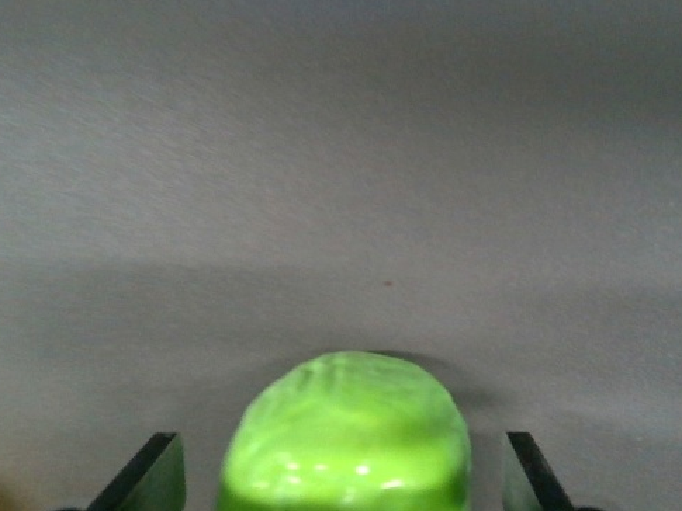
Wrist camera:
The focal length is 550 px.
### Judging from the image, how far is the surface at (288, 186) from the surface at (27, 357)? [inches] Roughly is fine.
around 4 in

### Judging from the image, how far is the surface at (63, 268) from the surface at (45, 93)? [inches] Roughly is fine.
around 2 in

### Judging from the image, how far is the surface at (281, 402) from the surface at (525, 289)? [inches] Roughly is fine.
around 3 in

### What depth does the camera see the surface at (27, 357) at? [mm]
around 191 mm

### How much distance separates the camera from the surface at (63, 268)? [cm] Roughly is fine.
around 19 cm

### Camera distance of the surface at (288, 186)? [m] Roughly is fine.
around 0.18 m

